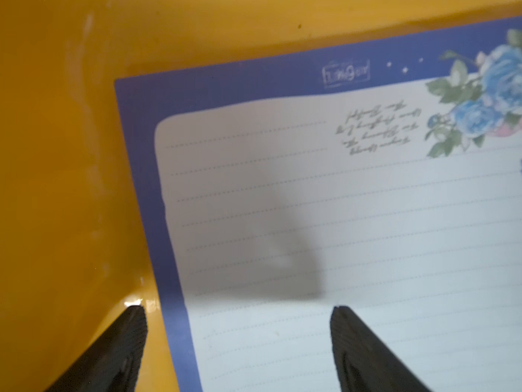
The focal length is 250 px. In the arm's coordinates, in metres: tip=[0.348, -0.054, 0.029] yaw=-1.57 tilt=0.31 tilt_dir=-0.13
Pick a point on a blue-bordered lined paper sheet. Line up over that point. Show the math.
Blue-bordered lined paper sheet: pixel (364, 176)
Where the gripper would land: (234, 298)
Offset right in the picture ≈ 0.049 m
Offset up in the picture ≈ 0.050 m
Picture right, in the arm's axes = (cos(yaw), sin(yaw)) = (cos(-1.57), sin(-1.57)) = (0.001, -1.000)
Picture up, in the arm's axes = (-sin(yaw), cos(yaw)) = (1.000, 0.001)
Move = offset right * picture right + offset up * picture up = 0.049 * (0.001, -1.000) + 0.050 * (1.000, 0.001) = (0.050, -0.049) m
Goal = tip + move = (0.348, -0.054) + (0.050, -0.049) = (0.398, -0.103) m
Length of the move = sqrt(0.050^2 + (-0.049)^2) = 0.070 m
Already lined up (within 0.02 m)? 0.070 >= 0.02, so no
